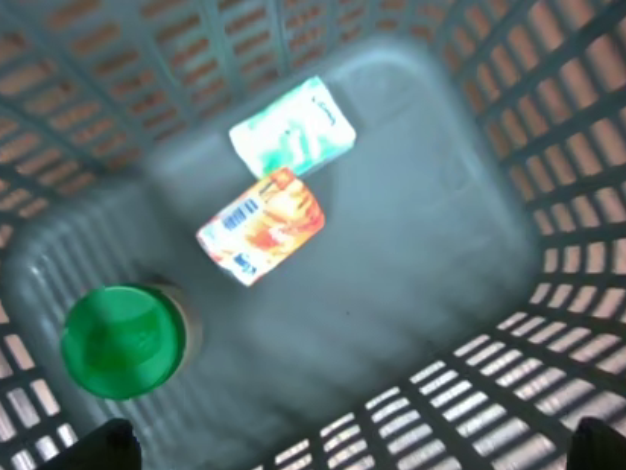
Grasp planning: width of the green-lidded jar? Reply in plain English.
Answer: I'd estimate 68 mm.
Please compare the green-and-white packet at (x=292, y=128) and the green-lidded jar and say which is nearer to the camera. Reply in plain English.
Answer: That's the green-lidded jar.
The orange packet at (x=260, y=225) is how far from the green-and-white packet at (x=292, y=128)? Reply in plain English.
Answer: I'd say 75 mm.
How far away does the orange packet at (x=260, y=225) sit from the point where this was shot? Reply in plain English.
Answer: Roughly 316 mm.
